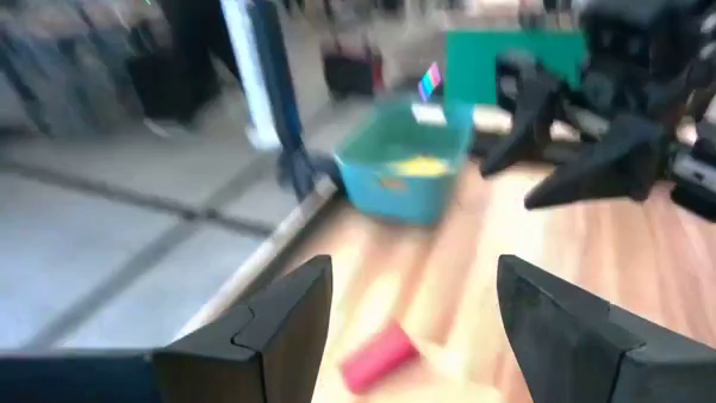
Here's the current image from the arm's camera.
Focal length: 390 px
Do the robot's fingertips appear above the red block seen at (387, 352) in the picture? yes
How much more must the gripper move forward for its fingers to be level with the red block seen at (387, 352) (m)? 0.155 m
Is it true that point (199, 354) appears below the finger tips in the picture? yes
